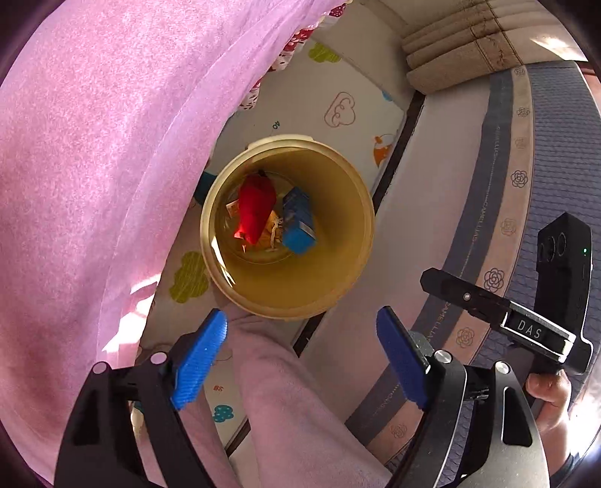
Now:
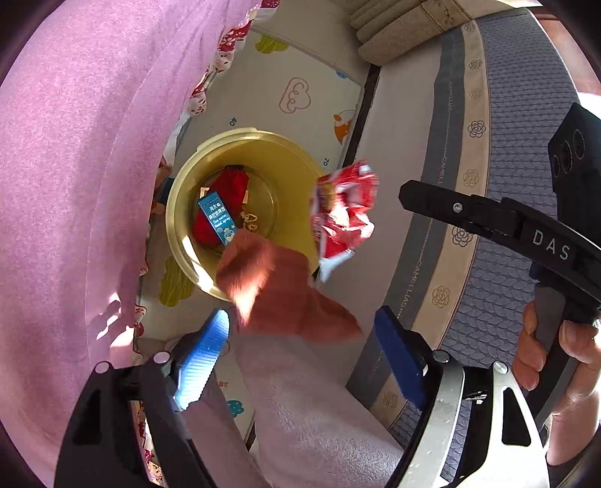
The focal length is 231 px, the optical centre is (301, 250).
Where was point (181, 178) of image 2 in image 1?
[225, 175]
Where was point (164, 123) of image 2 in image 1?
[227, 110]
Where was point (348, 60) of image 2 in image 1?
[394, 83]
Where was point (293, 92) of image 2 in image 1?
[339, 106]
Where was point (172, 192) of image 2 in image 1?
[213, 187]
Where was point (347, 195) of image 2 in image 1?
moved
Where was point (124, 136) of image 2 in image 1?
[187, 113]
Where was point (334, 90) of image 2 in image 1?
[379, 112]
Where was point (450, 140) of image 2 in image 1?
[492, 184]
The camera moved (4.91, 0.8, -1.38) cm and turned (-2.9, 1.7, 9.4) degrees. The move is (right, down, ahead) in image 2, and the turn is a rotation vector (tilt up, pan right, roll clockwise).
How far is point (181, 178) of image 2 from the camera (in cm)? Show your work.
In image 1: (225, 175)
Lens distortion: too large to triangulate
Depth by eye ~ 29.8 cm
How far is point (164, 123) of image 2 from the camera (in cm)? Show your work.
In image 1: (227, 110)
Lens distortion: too large to triangulate
Depth by eye ~ 18.7 cm
